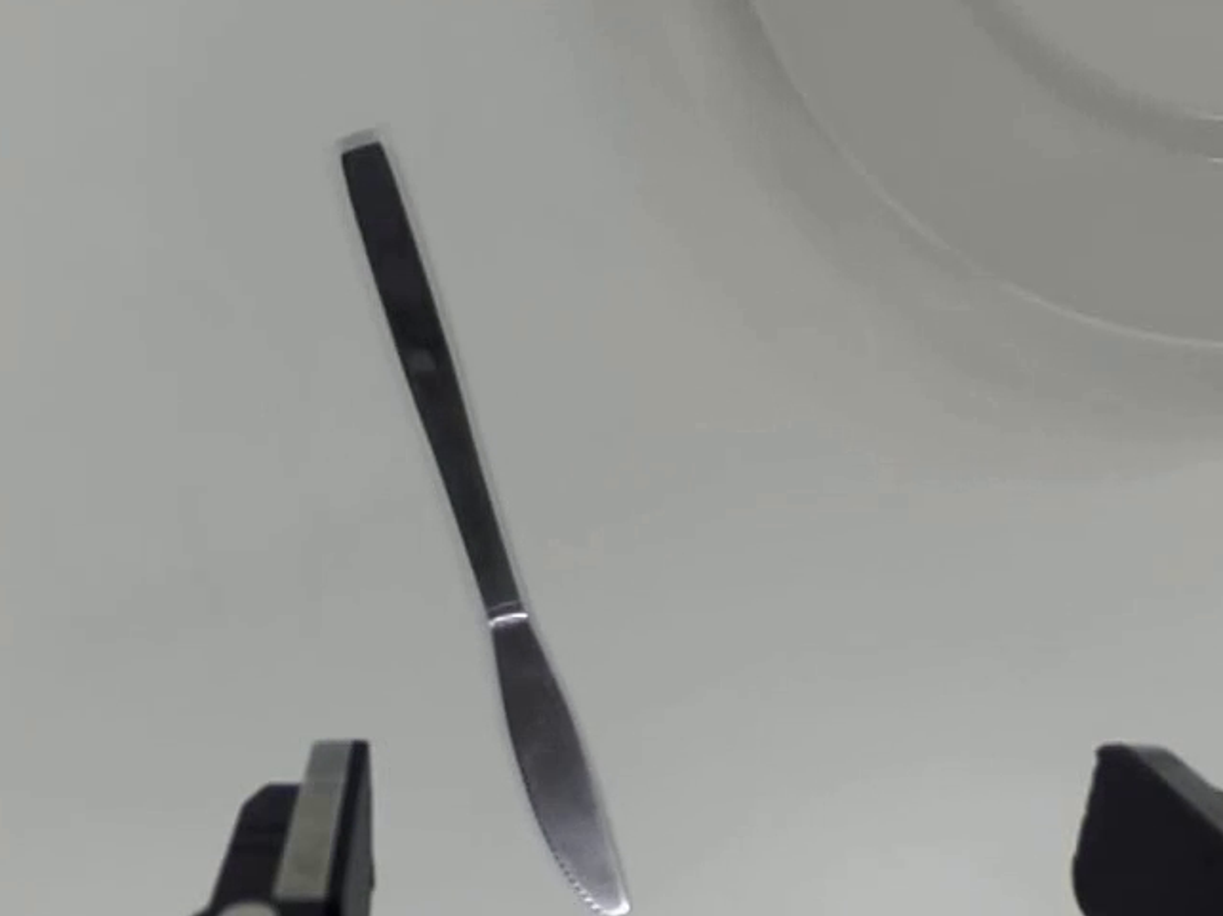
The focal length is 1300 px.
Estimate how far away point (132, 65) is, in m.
0.281
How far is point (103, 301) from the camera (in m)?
0.298
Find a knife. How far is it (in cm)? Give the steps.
Position in the image: (545, 737)
Endpoints: (357, 143), (600, 913)
Span in pixels = √((600 − 357)² + (913 − 143)²) = 807 px
Actual span ≈ 20.3 cm
Depth = focal length × actual span ÷ span in pixels = 1300 × 20.3 ÷ 807 = 32.7 cm
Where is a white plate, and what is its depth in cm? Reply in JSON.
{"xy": [1145, 119], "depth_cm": 28.4}
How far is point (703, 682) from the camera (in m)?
0.330
